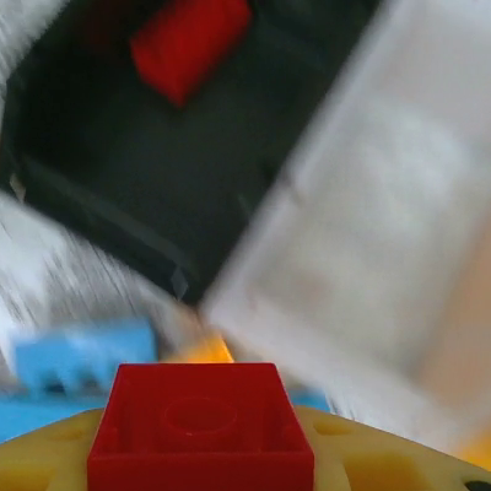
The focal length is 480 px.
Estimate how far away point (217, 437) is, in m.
0.072
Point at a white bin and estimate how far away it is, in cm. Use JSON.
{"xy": [397, 274], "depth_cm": 25.8}
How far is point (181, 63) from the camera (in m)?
0.250
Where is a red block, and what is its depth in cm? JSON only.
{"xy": [200, 458], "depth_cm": 6.6}
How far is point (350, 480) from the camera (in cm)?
7.3
